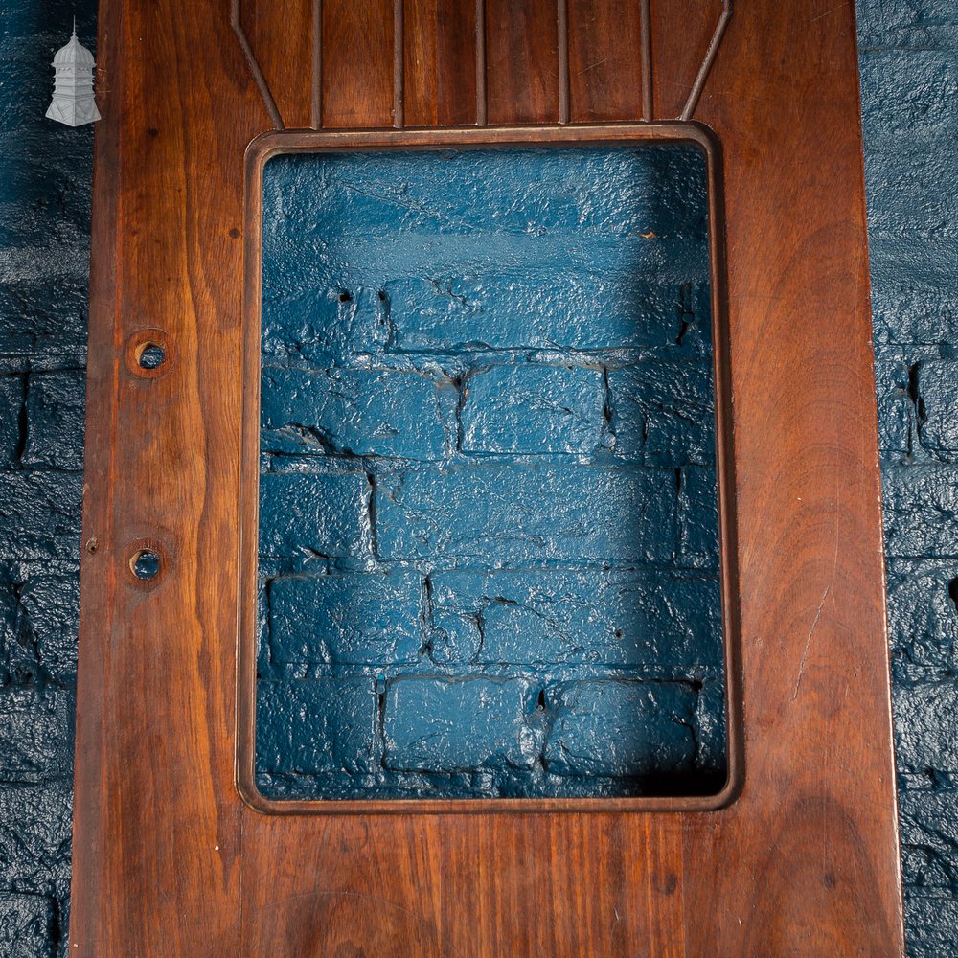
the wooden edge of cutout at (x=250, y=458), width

332 mm

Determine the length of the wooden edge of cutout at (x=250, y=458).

470 mm

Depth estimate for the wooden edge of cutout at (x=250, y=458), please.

957 mm

